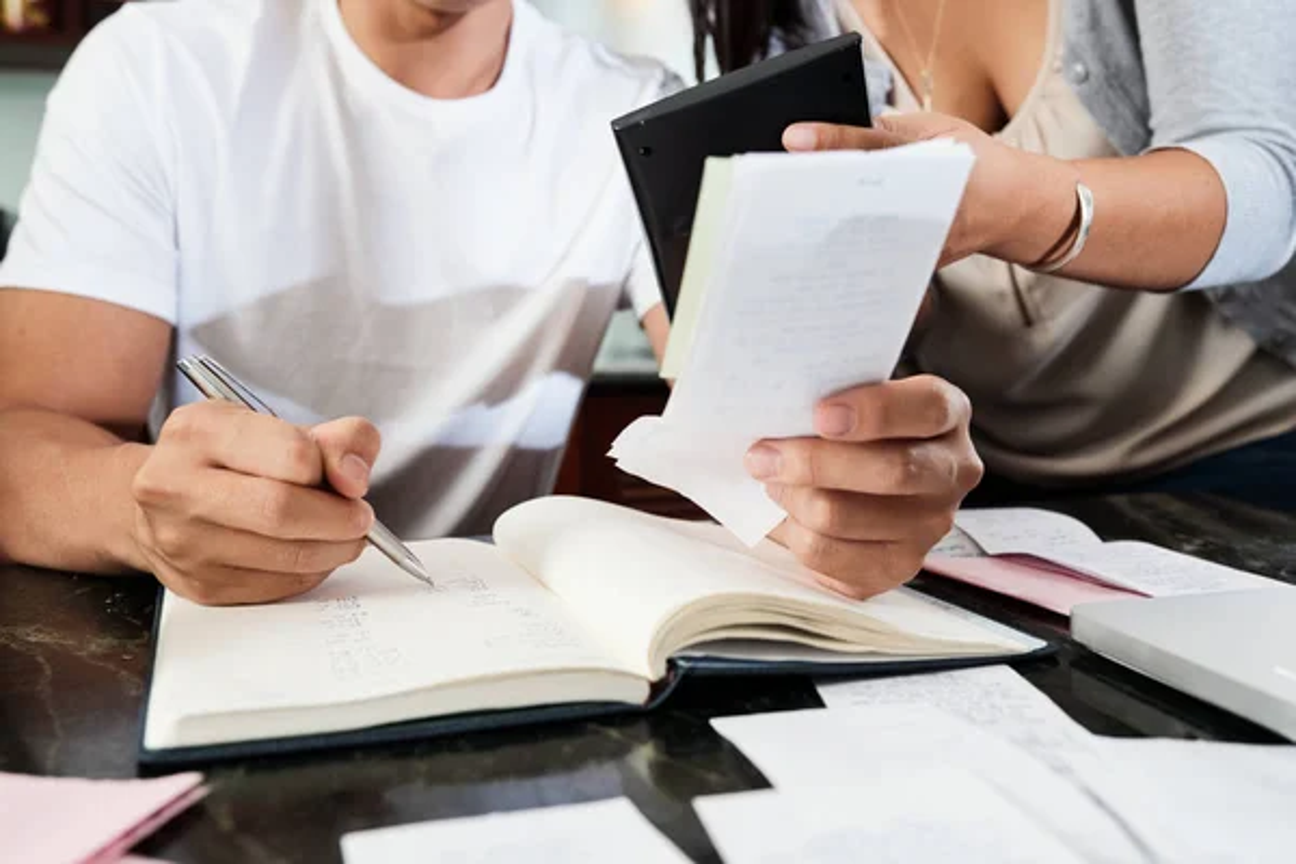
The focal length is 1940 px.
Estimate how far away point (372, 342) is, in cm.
114.3
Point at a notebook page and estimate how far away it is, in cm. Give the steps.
Pixel: (698, 571)
Edge pixels: (495, 536), (1035, 644)
Apparent size = sqrt((1035 - 495)**2 + (644 - 536)**2) = 551 px
Real size ~ 22.6 cm
Depth = focal length * real size / apparent size = 1940 * 22.6 / 551 = 79.6 cm
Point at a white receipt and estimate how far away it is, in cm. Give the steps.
Pixel: (798, 312)
Edge pixels: (677, 489), (927, 143)
Apparent size = sqrt((927 - 677)**2 + (489 - 143)**2) = 427 px
Real size ~ 15.8 cm
Depth = focal length * real size / apparent size = 1940 * 15.8 / 427 = 71.8 cm
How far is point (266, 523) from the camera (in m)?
0.758
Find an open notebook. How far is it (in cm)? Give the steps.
Pixel: (523, 633)
Edge pixels: (154, 672), (1035, 640)
Apparent size = sqrt((1035 - 154)**2 + (672 - 640)**2) = 882 px
Real size ~ 33.8 cm
Depth = focal length * real size / apparent size = 1940 * 33.8 / 882 = 74.3 cm
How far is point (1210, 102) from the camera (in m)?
1.042
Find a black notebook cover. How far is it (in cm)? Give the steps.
Pixel: (521, 713)
Edge pixels: (139, 746), (1053, 649)
Apparent size = sqrt((1053 - 139)**2 + (746 - 649)**2) = 919 px
Real size ~ 32.6 cm
Depth = focal length * real size / apparent size = 1940 * 32.6 / 919 = 68.8 cm
